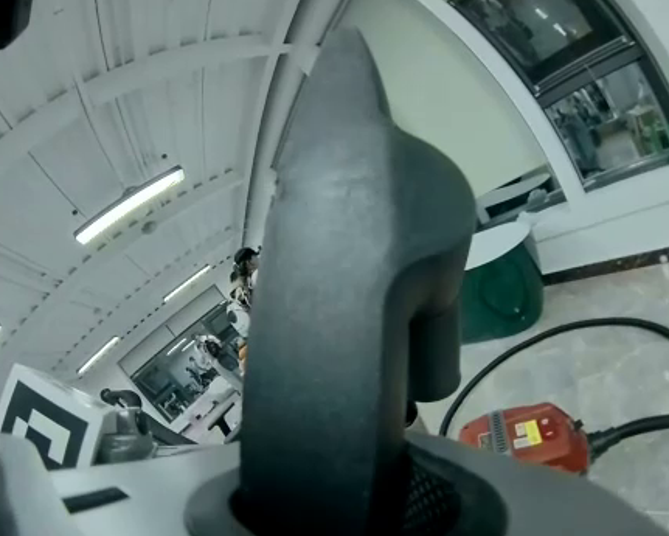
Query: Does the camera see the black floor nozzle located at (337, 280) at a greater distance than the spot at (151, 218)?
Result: no
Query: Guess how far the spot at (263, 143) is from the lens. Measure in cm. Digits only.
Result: 277.6
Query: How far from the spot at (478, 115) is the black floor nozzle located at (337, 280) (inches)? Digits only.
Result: 68.3
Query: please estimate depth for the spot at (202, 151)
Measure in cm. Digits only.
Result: 240.6
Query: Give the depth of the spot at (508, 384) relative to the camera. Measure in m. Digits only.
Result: 0.819
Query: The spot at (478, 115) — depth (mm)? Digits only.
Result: 1208
